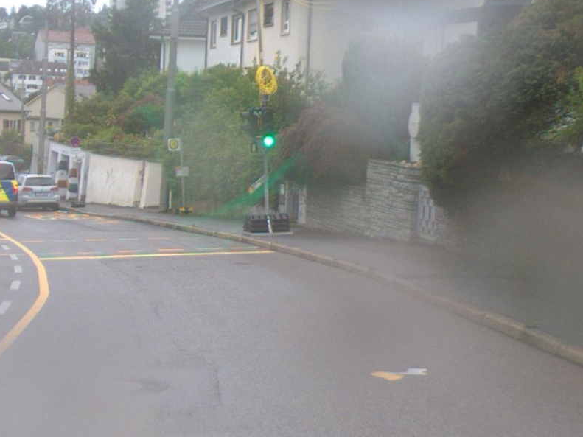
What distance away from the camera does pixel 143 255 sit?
23631 millimetres

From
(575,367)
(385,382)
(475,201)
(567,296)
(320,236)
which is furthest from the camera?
(320,236)

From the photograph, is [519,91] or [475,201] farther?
[475,201]

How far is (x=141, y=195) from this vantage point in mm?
49103

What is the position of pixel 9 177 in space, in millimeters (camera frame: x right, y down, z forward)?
(-10117, -1382, 42644)

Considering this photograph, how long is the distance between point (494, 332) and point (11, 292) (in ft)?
24.1

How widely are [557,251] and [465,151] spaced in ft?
9.01

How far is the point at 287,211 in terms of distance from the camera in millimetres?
33356

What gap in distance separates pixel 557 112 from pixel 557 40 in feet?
3.49

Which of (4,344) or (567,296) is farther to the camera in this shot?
(567,296)

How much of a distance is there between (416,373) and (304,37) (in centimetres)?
3948

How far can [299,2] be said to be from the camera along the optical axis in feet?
158

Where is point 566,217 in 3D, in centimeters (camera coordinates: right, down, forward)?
(405, -2, 1753)

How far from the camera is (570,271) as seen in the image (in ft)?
57.0

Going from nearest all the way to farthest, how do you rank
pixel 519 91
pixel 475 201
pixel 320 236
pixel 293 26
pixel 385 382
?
pixel 385 382 < pixel 519 91 < pixel 475 201 < pixel 320 236 < pixel 293 26

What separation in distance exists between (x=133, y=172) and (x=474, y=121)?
104ft

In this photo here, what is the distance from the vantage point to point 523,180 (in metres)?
20.0

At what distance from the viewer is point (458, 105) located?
769 inches

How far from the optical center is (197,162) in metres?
40.4

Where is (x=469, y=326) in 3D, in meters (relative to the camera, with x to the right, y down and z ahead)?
(1.87, 1.08, 12.54)

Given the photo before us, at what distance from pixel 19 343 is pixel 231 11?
5105cm

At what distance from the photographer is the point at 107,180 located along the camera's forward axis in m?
53.6

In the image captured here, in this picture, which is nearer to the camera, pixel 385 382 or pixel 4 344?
pixel 385 382
